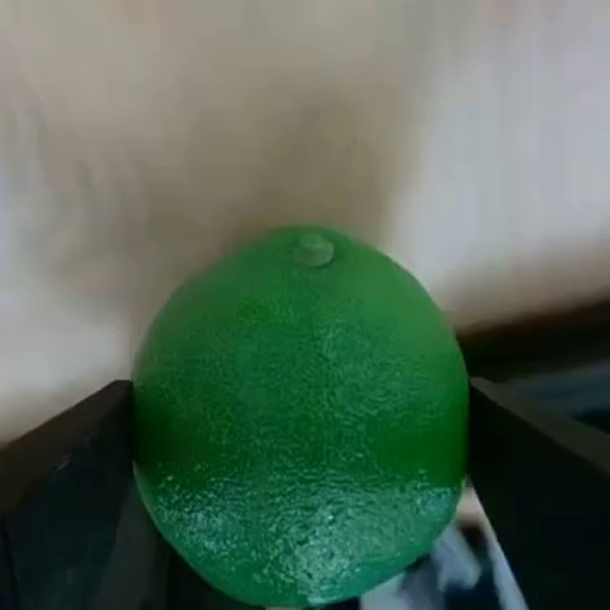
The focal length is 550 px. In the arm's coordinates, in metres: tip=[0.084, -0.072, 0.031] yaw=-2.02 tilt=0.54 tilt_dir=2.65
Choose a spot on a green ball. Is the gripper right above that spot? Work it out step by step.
Green ball: pixel (300, 385)
Where the gripper would land: (293, 400)
Error right in the image ~ -0.001 m
Error up in the image ~ 0.024 m
Image right, in the arm's axes = (cos(yaw), sin(yaw)) = (cos(-2.02), sin(-2.02)) = (-0.434, -0.901)
Image up, in the arm's axes = (-sin(yaw), cos(yaw)) = (0.901, -0.434)
Move = error right * image right + error up * image up = -0.001 * (-0.434, -0.901) + 0.024 * (0.901, -0.434) = (0.022, -0.010) m
Goal = tip + move = (0.084, -0.072) + (0.022, -0.010) = (0.106, -0.082) m
Length of the move = sqrt(0.022**2 + (-0.010)**2) = 0.024 m
Lined up (within 0.02 m)? 0.024 >= 0.02, so no
